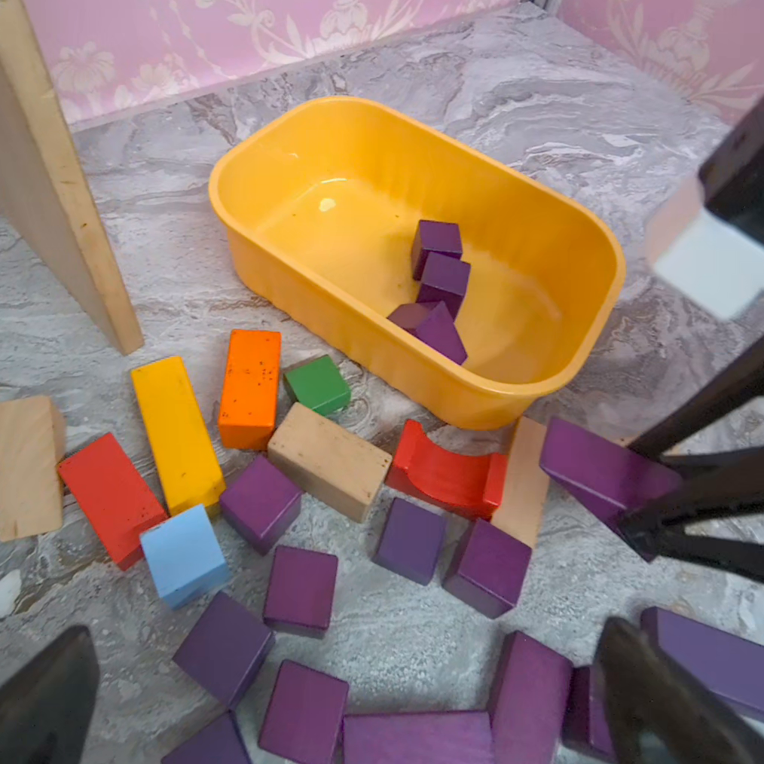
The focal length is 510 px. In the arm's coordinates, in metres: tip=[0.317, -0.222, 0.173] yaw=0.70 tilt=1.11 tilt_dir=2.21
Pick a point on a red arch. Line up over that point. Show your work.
Red arch: at (445, 469)
Going straight down, the gripper lands at: (311, 702)
Offset right in the picture: about 0.070 m
Offset up in the picture: about 0.103 m
Picture right, in the arm's axes = (cos(yaw), sin(yaw)) = (cos(0.70), sin(0.70)) = (0.765, 0.644)
Picture up, in the arm's axes = (-sin(yaw), cos(yaw)) = (-0.644, 0.765)
Move = offset right * picture right + offset up * picture up = 0.070 * (0.765, 0.644) + 0.103 * (-0.644, 0.765) = (-0.013, 0.124) m
Goal = tip + move = (0.317, -0.222) + (-0.013, 0.124) = (0.304, -0.098) m
Length of the move = sqrt((-0.013)^2 + 0.124^2) = 0.125 m
Lined up before moving (within 0.02 m)? 0.125 >= 0.02, so no
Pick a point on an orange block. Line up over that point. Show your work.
Orange block: at (249, 398)
Going straight down, the gripper lands at: (311, 702)
Offset right in the picture: about -0.039 m
Offset up in the picture: about 0.129 m
Picture right, in the arm's axes = (cos(yaw), sin(yaw)) = (cos(0.70), sin(0.70)) = (0.765, 0.644)
Picture up, in the arm's axes = (-sin(yaw), cos(yaw)) = (-0.644, 0.765)
Move = offset right * picture right + offset up * picture up = -0.039 * (0.765, 0.644) + 0.129 * (-0.644, 0.765) = (-0.113, 0.074) m
Goal = tip + move = (0.317, -0.222) + (-0.113, 0.074) = (0.204, -0.148) m
Length of the move = sqrt((-0.113)^2 + 0.074^2) = 0.135 m
Lined up before moving (within 0.02 m)? 0.135 >= 0.02, so no
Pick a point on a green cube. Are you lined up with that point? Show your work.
Green cube: at (317, 383)
Going straight down, the gripper lands at: (311, 702)
Offset right in the picture: about -0.002 m
Offset up in the picture: about 0.150 m
Picture right, in the arm's axes = (cos(yaw), sin(yaw)) = (cos(0.70), sin(0.70)) = (0.765, 0.644)
Picture up, in the arm's axes = (-sin(yaw), cos(yaw)) = (-0.644, 0.765)
Move = offset right * picture right + offset up * picture up = -0.002 * (0.765, 0.644) + 0.150 * (-0.644, 0.765) = (-0.098, 0.113) m
Goal = tip + move = (0.317, -0.222) + (-0.098, 0.113) = (0.219, -0.109) m
Length of the move = sqrt((-0.098)^2 + 0.113^2) = 0.150 m
Lined up (within 0.02 m)? 0.150 >= 0.02, so no
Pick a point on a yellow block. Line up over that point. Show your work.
Yellow block: at (174, 433)
Going straight down, the gripper lands at: (311, 702)
Offset right in the picture: about -0.078 m
Offset up in the picture: about 0.115 m
Picture right, in the arm's axes = (cos(yaw), sin(yaw)) = (cos(0.70), sin(0.70)) = (0.765, 0.644)
Picture up, in the arm's axes = (-sin(yaw), cos(yaw)) = (-0.644, 0.765)
Move = offset right * picture right + offset up * picture up = -0.078 * (0.765, 0.644) + 0.115 * (-0.644, 0.765) = (-0.134, 0.038) m
Goal = tip + move = (0.317, -0.222) + (-0.134, 0.038) = (0.183, -0.184) m
Length of the move = sqrt((-0.134)^2 + 0.038^2) = 0.139 m
Lined up before moving (within 0.02 m)? 0.139 >= 0.02, so no
